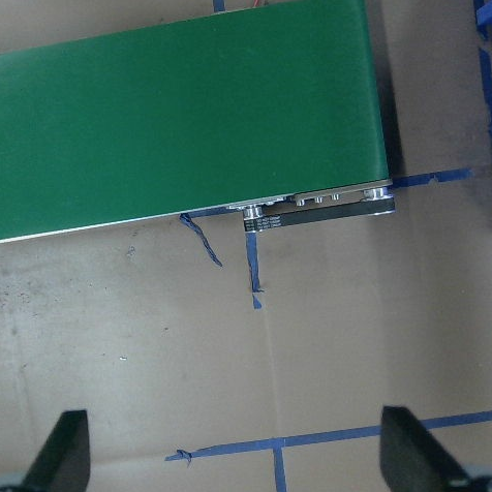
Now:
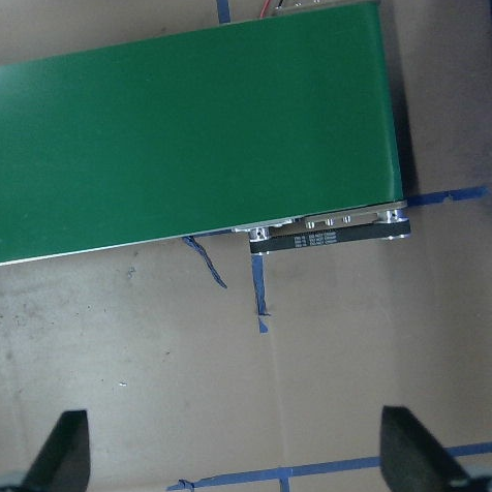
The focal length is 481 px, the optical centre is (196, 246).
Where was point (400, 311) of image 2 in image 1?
[388, 288]
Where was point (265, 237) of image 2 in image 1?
[258, 215]
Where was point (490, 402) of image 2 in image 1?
[474, 375]
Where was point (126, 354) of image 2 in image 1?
[126, 329]
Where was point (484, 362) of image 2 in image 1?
[468, 336]
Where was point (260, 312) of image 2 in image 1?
[254, 289]
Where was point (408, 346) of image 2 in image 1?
[396, 321]
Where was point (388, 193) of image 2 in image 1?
[374, 172]
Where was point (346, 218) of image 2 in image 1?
[335, 196]
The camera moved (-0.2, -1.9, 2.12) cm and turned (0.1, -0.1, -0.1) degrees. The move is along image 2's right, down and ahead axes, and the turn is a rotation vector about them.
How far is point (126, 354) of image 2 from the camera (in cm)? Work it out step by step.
Same point in image 1: (126, 329)
Lens distortion: small
Without the rotation = (126, 329) rotated by (-0.1, 0.1, 0.1) degrees = (127, 330)
Shift in y = 330 - 354 = -24 px
Pixels from centre = 330 - 246 = 84 px
Depth = (focal length × move down - pixels from centre × move ahead) / shift = (481 × (-1.9) - 84 × 2.12) / (-24) = (-913.9 - 178.08) / (-24) = -1091.98 / (-24) = 45.5 cm
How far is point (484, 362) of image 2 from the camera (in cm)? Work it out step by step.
Same point in image 1: (468, 336)
Lens distortion: small
Without the rotation = (468, 336) rotated by (-0.1, 0.1, 0.1) degrees = (469, 337)
Shift in y = 337 - 362 = -25 px
Pixels from centre = 337 - 246 = 91 px
Depth = (focal length × move down - pixels from centre × move ahead) / shift = (481 × (-1.9) - 91 × 2.12) / (-25) = (-913.9 - 192.92) / (-25) = -1106.82 / (-25) = 44.3 cm
